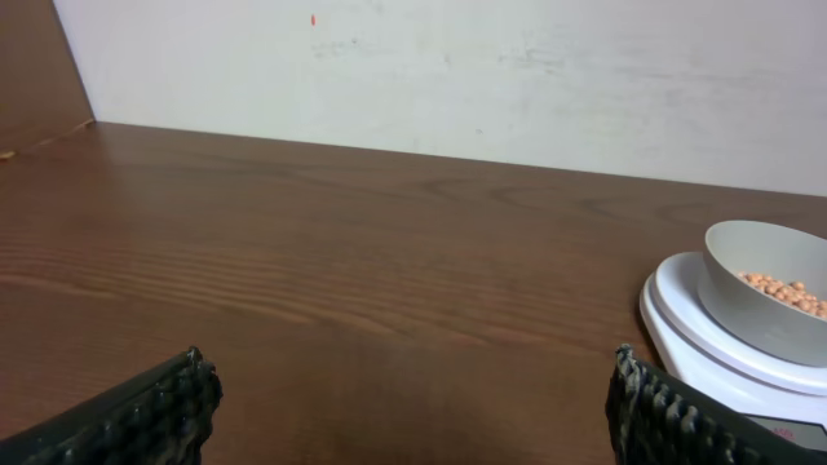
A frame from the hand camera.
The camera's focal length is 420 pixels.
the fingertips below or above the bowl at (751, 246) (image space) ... below
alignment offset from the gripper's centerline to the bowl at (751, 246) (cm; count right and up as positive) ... 26.4, -8.1
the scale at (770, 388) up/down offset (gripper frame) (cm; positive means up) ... -13.5
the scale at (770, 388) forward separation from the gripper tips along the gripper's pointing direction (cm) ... 12.6
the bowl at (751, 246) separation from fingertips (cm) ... 35.3
